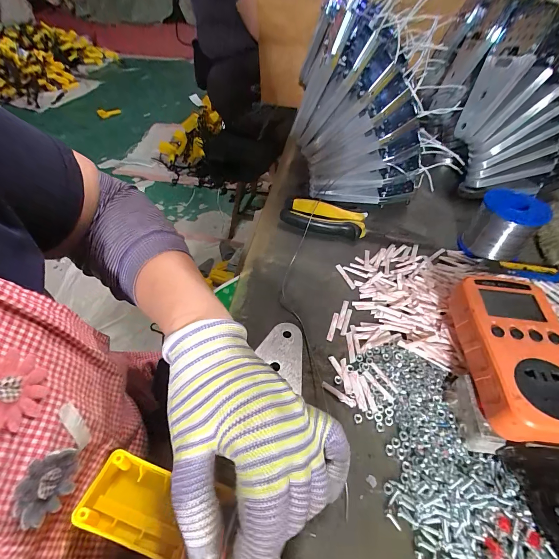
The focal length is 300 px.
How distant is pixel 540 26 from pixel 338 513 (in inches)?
19.99

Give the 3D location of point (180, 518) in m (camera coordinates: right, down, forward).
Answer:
(-0.049, 0.119, 0.148)

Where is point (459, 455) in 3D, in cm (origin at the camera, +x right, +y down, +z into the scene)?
(13.6, 13.3, 22.6)

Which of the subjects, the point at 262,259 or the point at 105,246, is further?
the point at 262,259

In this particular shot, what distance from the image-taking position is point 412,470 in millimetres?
223

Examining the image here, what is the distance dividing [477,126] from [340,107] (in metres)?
0.188

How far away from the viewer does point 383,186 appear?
0.394 meters

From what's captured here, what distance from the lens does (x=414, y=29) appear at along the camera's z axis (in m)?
0.398

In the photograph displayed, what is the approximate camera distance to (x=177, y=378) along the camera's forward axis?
18.3 centimetres

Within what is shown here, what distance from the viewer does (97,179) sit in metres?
0.287

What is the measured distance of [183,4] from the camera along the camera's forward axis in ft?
4.976

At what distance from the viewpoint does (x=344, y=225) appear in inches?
14.75

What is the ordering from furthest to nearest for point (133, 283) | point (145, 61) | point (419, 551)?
point (145, 61) > point (133, 283) > point (419, 551)

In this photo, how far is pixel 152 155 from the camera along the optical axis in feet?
5.999

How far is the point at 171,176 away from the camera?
178.3 centimetres

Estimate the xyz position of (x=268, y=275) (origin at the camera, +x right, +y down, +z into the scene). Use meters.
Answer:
(-0.013, -0.005, 0.340)

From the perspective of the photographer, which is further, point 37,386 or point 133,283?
point 133,283

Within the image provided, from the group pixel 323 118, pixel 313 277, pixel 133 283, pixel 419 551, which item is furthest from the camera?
pixel 323 118

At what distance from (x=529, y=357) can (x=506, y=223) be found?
6.89 inches

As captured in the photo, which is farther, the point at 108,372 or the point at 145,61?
the point at 145,61

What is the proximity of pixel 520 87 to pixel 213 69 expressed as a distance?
2.646 ft

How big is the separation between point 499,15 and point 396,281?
36.0cm

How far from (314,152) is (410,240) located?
167 mm
